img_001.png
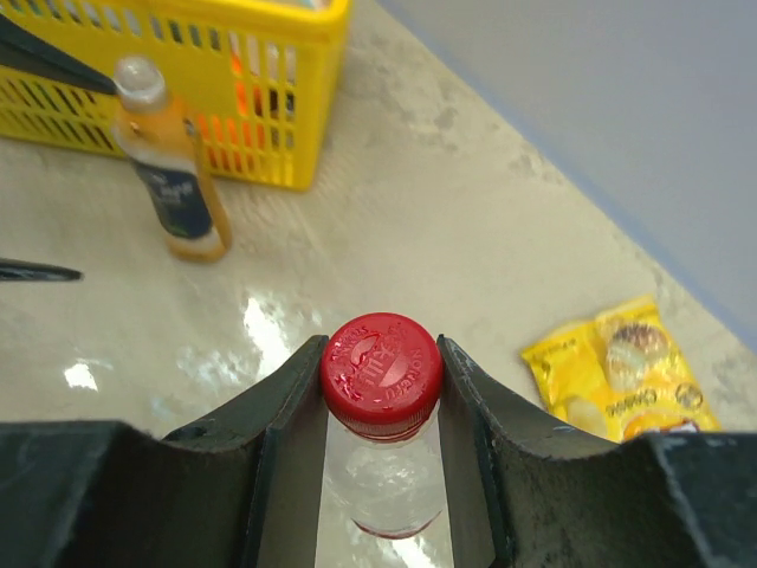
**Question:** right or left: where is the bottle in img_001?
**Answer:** Left.

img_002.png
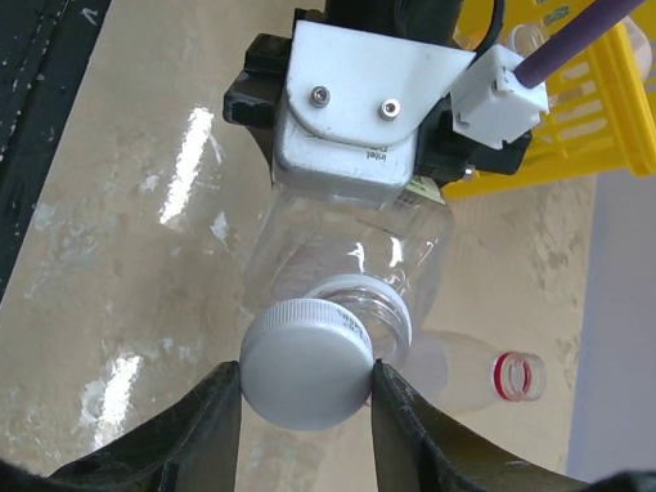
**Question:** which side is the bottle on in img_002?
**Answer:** Right.

